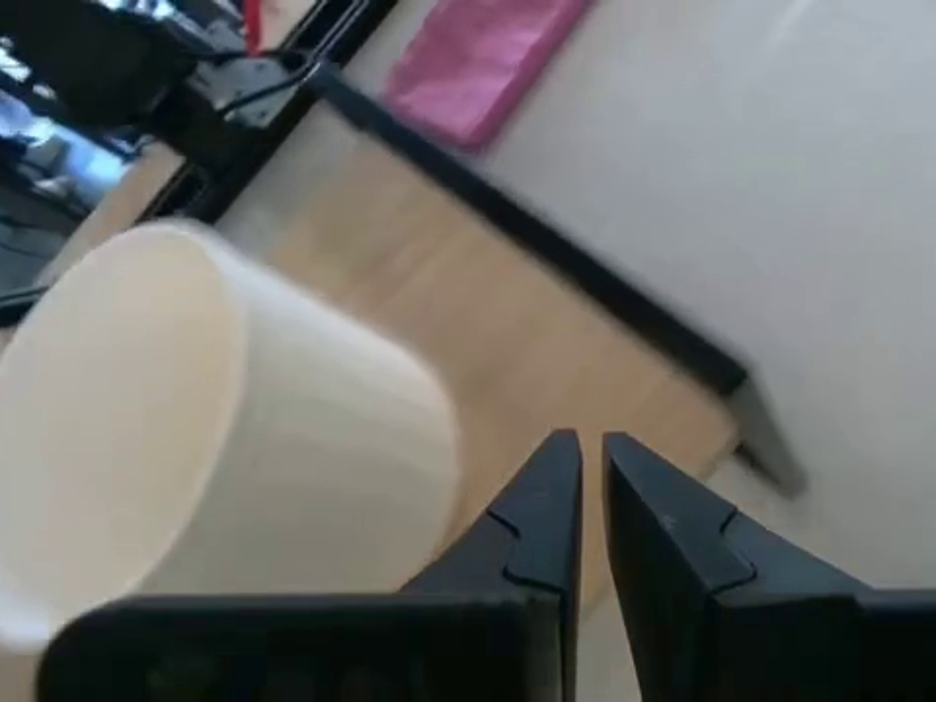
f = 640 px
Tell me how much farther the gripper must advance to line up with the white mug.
Approximately 18 mm.

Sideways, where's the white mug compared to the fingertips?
Left by 102 mm.

